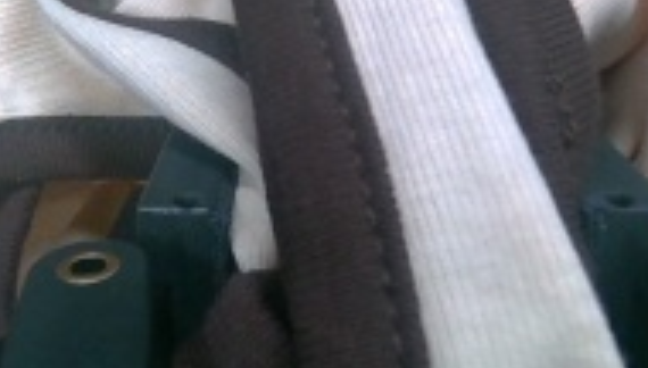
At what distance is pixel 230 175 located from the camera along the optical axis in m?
0.08

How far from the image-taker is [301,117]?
6.8 cm

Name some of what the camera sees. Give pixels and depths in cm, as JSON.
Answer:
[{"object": "garment", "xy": [390, 80], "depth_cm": 6.8}]

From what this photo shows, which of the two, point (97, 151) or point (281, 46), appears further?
point (97, 151)

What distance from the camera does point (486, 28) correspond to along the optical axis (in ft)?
0.24

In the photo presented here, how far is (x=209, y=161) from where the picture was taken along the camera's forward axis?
3.25 inches

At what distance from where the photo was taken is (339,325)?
0.210 feet

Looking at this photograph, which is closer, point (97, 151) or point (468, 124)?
point (468, 124)

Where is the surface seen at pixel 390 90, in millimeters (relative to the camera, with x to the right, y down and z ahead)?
(6, -9, 68)

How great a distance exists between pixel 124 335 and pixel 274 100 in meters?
0.02

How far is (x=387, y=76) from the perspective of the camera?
68mm

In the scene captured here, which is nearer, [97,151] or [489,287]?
[489,287]

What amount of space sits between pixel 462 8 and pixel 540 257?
25 mm

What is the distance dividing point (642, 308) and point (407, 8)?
0.04 m

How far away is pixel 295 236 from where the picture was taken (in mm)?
67

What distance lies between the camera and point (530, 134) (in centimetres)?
7.2

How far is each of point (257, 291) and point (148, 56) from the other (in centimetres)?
3.1

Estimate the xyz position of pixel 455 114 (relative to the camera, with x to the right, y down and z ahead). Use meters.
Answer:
(0.012, -0.006, 0.067)
